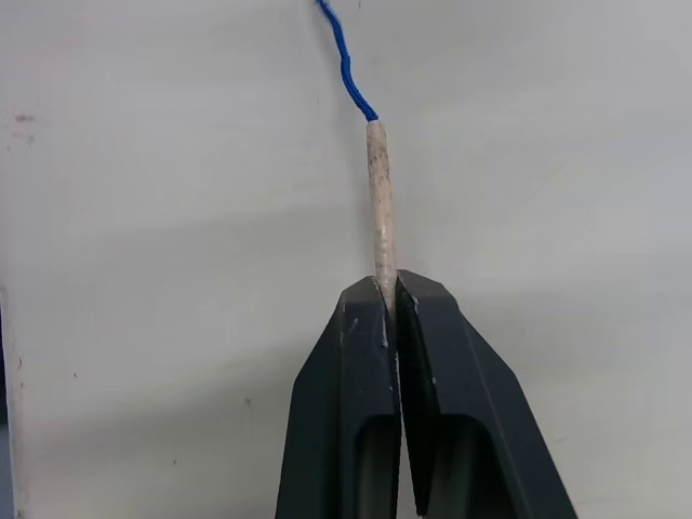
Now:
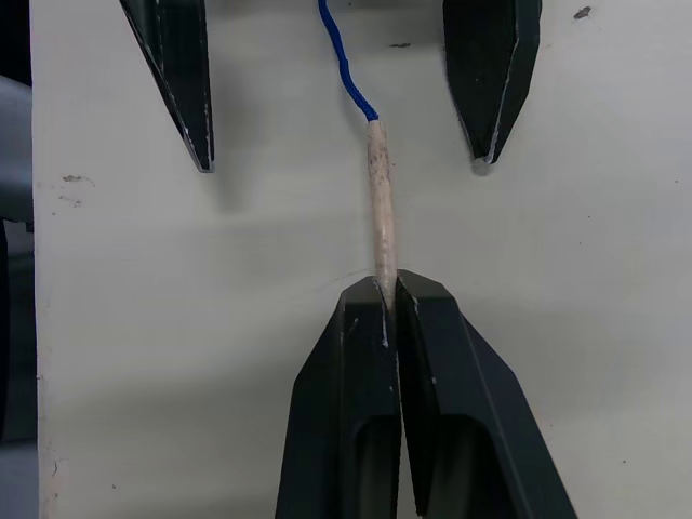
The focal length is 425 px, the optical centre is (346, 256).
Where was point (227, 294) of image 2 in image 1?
[174, 215]
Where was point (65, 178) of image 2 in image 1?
[15, 118]
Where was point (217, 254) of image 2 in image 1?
[164, 181]
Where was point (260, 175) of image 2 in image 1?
[200, 114]
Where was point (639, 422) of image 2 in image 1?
[542, 304]
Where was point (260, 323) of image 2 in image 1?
[205, 238]
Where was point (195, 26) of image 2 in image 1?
moved
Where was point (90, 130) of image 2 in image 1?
[39, 80]
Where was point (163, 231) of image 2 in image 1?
[113, 164]
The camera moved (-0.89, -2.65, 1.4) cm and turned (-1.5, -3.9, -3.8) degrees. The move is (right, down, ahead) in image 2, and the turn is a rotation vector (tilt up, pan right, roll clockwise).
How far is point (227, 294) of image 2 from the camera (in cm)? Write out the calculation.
Match in image 1: (174, 215)
Lens distortion: small
Without the rotation = (174, 215) rotated by (1.5, 3.9, 3.8) degrees = (210, 195)
Shift in y = 195 - 294 = -99 px
Pixels from centre = 195 - 256 = -61 px
Depth = (focal length × move down - pixels from centre × move ahead) / shift = (425 × (-2.65) - (-61) × 1.4) / (-99) = (-1126.25 - (-85.4)) / (-99) = -1040.85 / (-99) = 10.5 cm
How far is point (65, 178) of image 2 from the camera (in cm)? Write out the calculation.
Match in image 1: (15, 118)
Lens distortion: too large to triangulate
Depth by eye ≈ 10.8 cm
